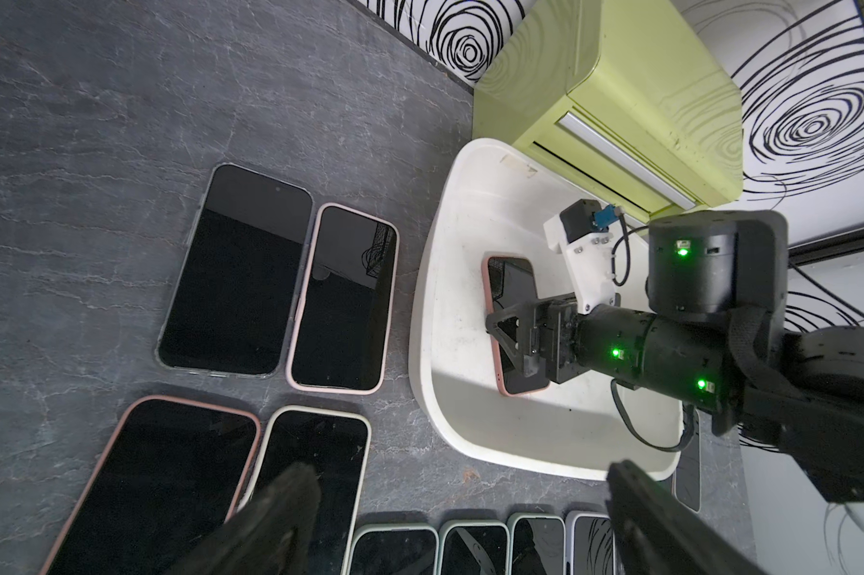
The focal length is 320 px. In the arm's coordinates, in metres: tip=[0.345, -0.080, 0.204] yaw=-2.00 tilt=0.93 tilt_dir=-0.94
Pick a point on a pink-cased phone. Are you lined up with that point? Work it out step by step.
Pink-cased phone: at (165, 398)
Spot straight below the gripper: (324, 430)
Error right in the picture ≈ -0.098 m
Error up in the picture ≈ 0.021 m
Picture right, in the arm's axes = (cos(yaw), sin(yaw)) = (cos(-2.00), sin(-2.00)) = (-0.416, -0.909)
Picture up, in the arm's axes = (-sin(yaw), cos(yaw)) = (0.909, -0.416)
Move = error right · picture right + error up · picture up = -0.098 · (-0.416, -0.909) + 0.021 · (0.909, -0.416) = (0.060, 0.080) m
Goal = tip + move = (0.345, -0.080) + (0.060, 0.080) = (0.405, 0.000) m
Distance to move = √(0.060² + 0.080²) = 0.100 m
Lined up (within 0.02 m)? 0.100 ≥ 0.02, so no
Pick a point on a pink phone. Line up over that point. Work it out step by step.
Pink phone: at (509, 285)
Spot straight below the gripper: (324, 430)
Error right in the picture ≈ 0.188 m
Error up in the picture ≈ 0.141 m
Picture right, in the arm's axes = (cos(yaw), sin(yaw)) = (cos(-2.00), sin(-2.00)) = (-0.416, -0.909)
Picture up, in the arm's axes = (-sin(yaw), cos(yaw)) = (0.909, -0.416)
Move = error right · picture right + error up · picture up = 0.188 · (-0.416, -0.909) + 0.141 · (0.909, -0.416) = (0.050, -0.230) m
Goal = tip + move = (0.345, -0.080) + (0.050, -0.230) = (0.395, -0.310) m
Distance to move = √(0.050² + (-0.230)²) = 0.235 m
Lined up to begin with (within 0.02 m)? 0.235 ≥ 0.02, so no
